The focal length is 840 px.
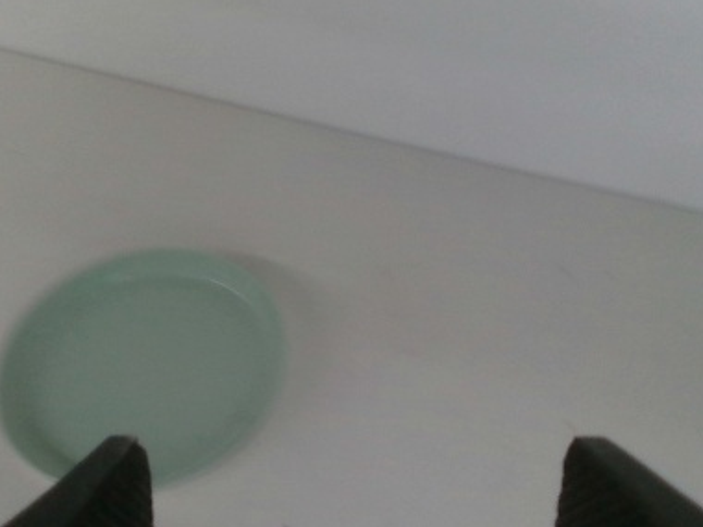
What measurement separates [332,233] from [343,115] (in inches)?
5.03

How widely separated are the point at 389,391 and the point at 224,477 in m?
0.12

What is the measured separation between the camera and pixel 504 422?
54.0cm

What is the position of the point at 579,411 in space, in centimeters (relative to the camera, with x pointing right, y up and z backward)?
(14.7, -9.5, -54.8)

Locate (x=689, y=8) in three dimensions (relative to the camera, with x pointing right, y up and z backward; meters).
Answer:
(0.212, 0.161, -0.542)

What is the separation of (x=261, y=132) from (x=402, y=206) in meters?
0.14

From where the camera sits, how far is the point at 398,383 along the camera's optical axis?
55.7cm

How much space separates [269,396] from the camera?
0.53 metres

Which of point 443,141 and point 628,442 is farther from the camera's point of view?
point 443,141

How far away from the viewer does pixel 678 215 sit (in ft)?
2.13

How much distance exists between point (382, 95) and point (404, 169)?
0.06 m

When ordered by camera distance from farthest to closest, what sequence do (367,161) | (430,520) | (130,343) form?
1. (367,161)
2. (130,343)
3. (430,520)

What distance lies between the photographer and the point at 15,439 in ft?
1.64

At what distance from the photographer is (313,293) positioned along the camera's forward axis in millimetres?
601

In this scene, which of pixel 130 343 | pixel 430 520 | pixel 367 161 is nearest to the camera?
pixel 430 520

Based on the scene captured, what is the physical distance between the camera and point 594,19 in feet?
1.86

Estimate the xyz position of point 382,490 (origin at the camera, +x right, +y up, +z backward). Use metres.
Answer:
(0.018, -0.138, -0.510)

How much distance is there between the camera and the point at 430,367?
0.57m

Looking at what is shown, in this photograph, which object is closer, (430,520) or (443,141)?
(430,520)

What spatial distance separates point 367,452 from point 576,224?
0.25 meters

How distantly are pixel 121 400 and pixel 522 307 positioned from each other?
0.925 feet

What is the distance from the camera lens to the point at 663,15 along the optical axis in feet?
1.80
